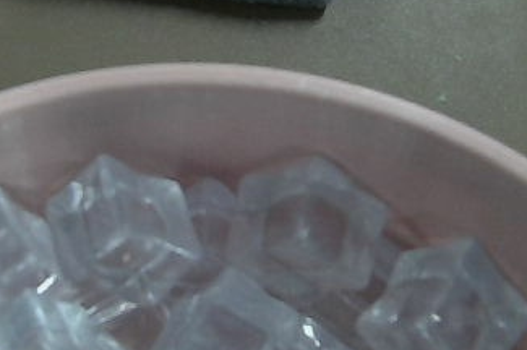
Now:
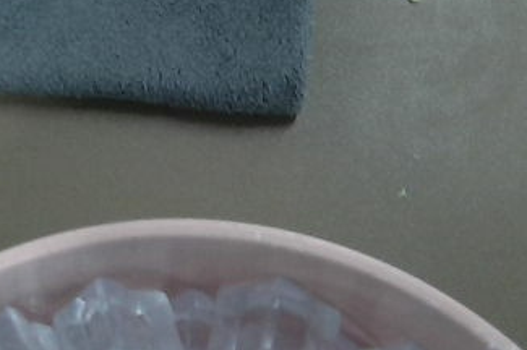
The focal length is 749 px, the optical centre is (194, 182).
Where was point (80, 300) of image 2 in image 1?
[78, 185]
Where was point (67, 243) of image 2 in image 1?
[63, 96]
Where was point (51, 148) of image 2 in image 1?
[46, 39]
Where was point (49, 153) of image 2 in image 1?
[44, 44]
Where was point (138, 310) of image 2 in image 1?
[147, 198]
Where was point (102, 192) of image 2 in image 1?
hidden
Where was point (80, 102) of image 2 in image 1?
out of view
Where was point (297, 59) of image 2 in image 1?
out of view
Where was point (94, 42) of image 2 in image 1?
out of view
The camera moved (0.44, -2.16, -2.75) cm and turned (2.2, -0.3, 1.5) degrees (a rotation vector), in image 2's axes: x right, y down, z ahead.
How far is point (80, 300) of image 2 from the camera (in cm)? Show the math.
In image 1: (78, 185)
Lens distortion: small
Corrected for the turn = (78, 185) rotated by (-2.2, 0.3, -1.5) degrees = (82, 217)
Parallax in y = 217 - 300 = -83 px
Pixels from centre = 217 - 182 = 35 px
Depth = (focal length * move down - pixels from centre * move ahead) / parallax = (749 * (-2.16) - 35 * (-2.75)) / (-83) = (-1617.84 - (-96.25)) / (-83) = -1521.59 / (-83) = 18.3 cm
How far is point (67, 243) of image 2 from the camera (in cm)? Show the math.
In image 1: (63, 96)
Lens distortion: small
Corrected for the turn = (63, 96) rotated by (-2.2, 0.3, -1.5) degrees = (66, 128)
Parallax in y = 128 - 243 = -115 px
Pixels from centre = 128 - 182 = -54 px
Depth = (focal length * move down - pixels from centre * move ahead) / parallax = (749 * (-2.16) - (-54) * (-2.75)) / (-115) = (-1617.84 - 148.5) / (-115) = -1766.34 / (-115) = 15.4 cm
